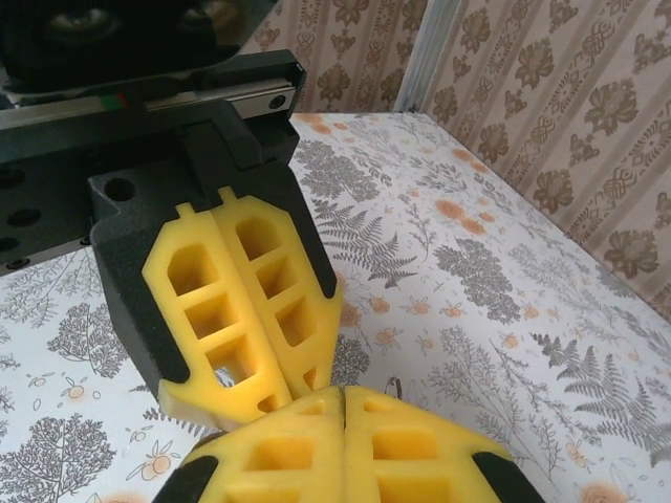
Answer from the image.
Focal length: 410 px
**How far is the surface at x=625, y=210 to the surface at x=283, y=319 in centimetres? Number only.**
59.1

**Which is the more faraway one, the surface at x=3, y=260 or the surface at x=625, y=210?**
surface at x=625, y=210

**Would the surface at x=198, y=315 be more than 20 cm from the camera in this shot? True or false?**
false

**Which has the larger distance to the camera, the surface at x=337, y=135 or the surface at x=283, y=319?**
surface at x=337, y=135

